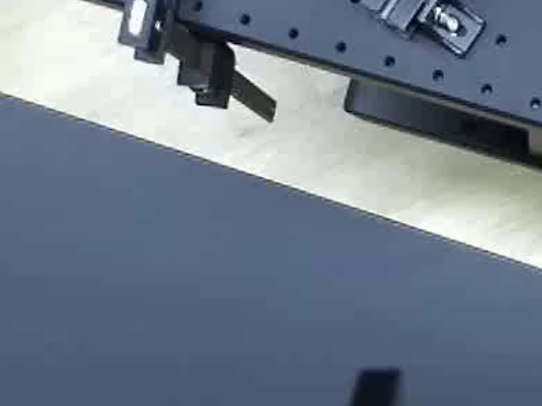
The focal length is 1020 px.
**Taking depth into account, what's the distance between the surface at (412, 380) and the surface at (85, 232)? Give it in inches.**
9

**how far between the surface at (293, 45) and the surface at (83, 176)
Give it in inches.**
6

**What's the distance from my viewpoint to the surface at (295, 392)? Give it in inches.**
26

